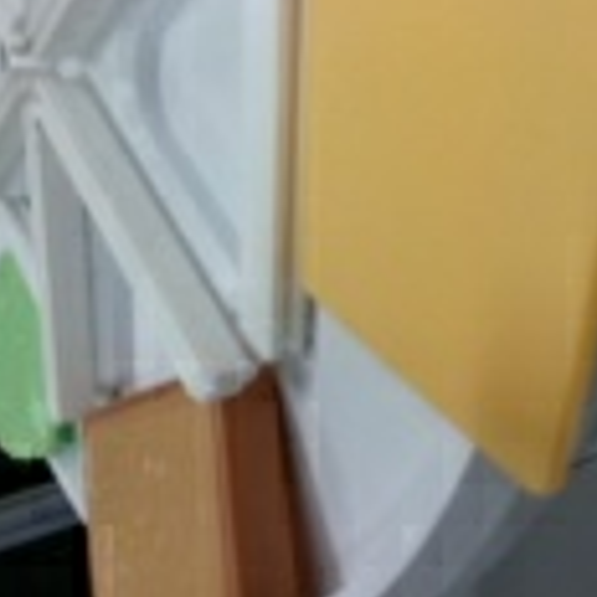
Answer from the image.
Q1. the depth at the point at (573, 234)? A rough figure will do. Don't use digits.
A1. seven centimetres

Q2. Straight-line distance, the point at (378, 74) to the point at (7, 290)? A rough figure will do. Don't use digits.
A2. twenty centimetres

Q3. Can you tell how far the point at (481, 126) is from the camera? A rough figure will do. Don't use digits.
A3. eight centimetres

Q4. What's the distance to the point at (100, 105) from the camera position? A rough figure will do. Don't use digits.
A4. seventeen centimetres

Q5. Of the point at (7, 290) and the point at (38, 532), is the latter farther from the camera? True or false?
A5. true

